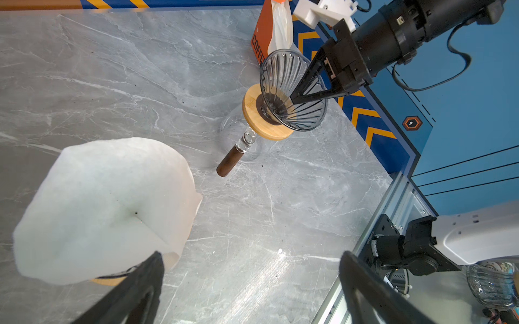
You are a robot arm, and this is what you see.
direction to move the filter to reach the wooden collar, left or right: right
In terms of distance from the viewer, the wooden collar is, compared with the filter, farther.
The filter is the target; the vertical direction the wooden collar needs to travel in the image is down.
